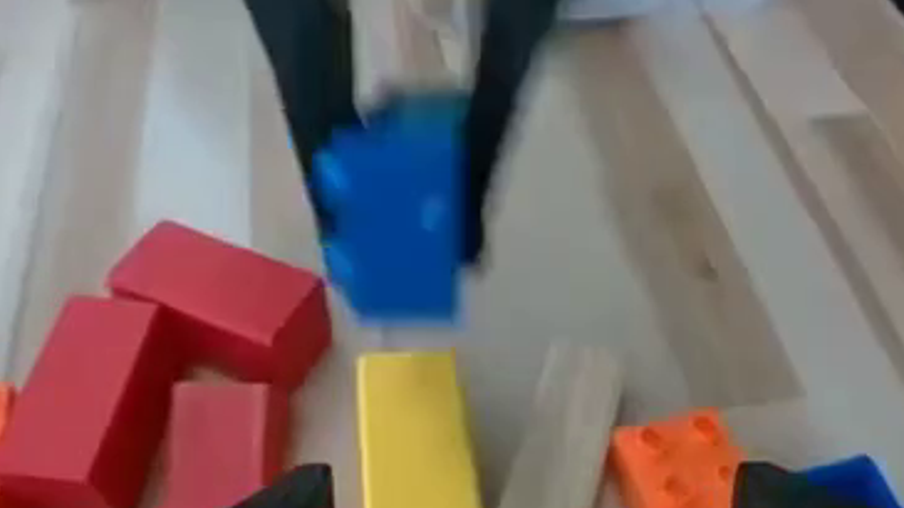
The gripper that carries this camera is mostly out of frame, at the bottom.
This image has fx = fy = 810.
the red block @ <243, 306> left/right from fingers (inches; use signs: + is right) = -2.9
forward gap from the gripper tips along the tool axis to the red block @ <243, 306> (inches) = 5.2
